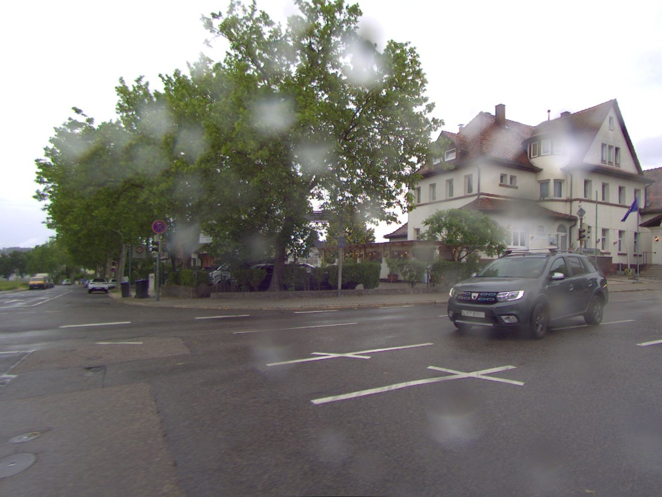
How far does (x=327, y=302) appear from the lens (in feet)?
48.2

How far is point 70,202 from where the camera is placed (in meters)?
20.6

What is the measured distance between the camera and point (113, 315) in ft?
37.8

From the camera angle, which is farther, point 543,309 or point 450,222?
point 450,222

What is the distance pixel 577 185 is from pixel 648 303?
22835 millimetres

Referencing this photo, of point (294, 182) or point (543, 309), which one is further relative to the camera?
point (294, 182)

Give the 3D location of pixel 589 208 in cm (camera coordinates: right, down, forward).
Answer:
(2014, -302, 3112)

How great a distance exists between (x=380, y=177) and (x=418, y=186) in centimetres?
1952

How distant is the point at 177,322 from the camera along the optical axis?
9988 millimetres

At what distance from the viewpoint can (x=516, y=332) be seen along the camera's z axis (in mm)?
6961

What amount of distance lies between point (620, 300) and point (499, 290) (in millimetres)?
9791

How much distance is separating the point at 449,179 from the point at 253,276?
70.2ft

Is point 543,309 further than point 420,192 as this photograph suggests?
No

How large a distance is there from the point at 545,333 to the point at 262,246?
1230 cm

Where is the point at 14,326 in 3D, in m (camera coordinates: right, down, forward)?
(-7.29, 1.74, 9.62)

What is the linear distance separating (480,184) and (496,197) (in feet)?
5.01

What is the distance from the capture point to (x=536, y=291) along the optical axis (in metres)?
6.96

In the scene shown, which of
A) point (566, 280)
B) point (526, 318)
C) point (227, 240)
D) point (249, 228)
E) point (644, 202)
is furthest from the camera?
point (644, 202)

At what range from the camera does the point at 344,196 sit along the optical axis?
16306 millimetres

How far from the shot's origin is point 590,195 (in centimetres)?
3108

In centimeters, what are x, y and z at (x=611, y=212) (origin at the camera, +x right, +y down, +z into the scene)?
(2277, -281, 3242)

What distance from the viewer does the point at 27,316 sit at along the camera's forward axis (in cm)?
1181

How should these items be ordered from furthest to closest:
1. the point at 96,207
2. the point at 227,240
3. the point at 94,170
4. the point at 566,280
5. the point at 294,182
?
the point at 94,170
the point at 96,207
the point at 227,240
the point at 294,182
the point at 566,280
